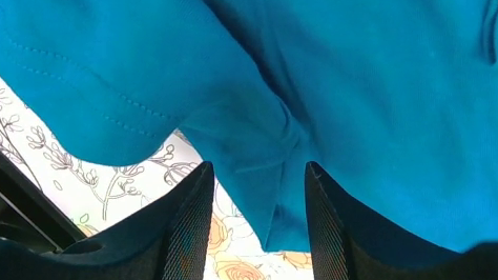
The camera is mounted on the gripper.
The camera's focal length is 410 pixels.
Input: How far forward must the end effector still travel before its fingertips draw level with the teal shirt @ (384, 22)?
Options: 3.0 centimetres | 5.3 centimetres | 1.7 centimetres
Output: 1.7 centimetres
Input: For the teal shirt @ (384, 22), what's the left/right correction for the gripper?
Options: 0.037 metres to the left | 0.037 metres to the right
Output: 0.037 metres to the right
